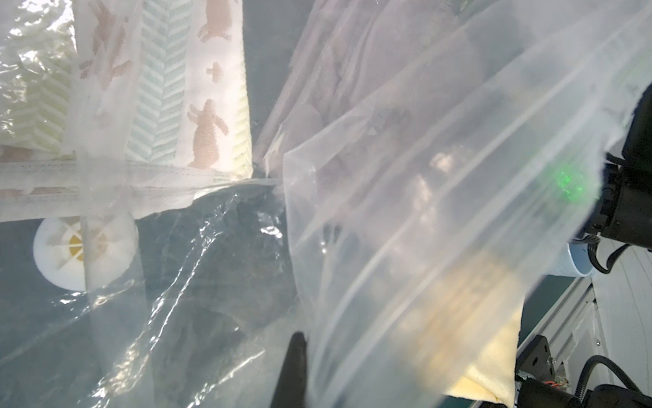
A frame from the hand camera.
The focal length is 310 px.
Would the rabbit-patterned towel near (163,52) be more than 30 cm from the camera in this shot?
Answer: no
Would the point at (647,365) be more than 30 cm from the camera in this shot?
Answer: yes
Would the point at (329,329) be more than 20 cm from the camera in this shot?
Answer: no
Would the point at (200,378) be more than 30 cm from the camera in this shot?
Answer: no
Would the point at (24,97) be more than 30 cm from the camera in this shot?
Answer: no
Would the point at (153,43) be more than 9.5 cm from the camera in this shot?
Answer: yes
